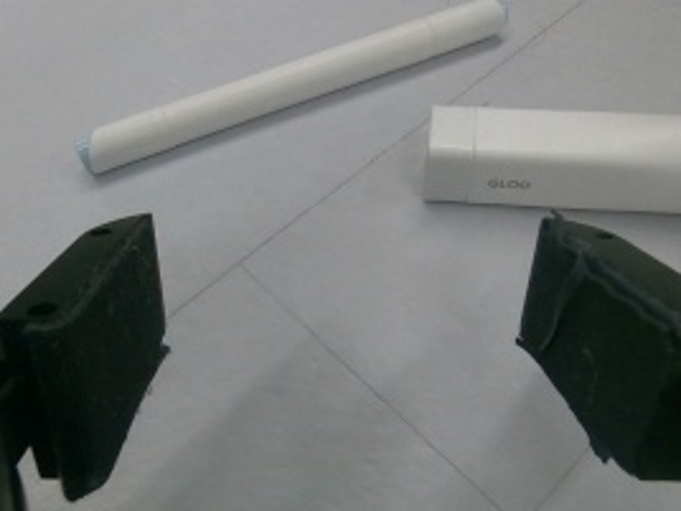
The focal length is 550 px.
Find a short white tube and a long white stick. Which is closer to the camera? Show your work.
Short white tube: pixel (621, 161), depth ≈ 13.4 cm
Long white stick: pixel (290, 80), depth ≈ 17.4 cm
Depths: 13.4 < 17.4
Closer to the camera: short white tube
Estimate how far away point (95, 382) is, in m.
0.08
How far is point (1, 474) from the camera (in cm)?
5.6
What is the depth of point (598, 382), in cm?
8.8
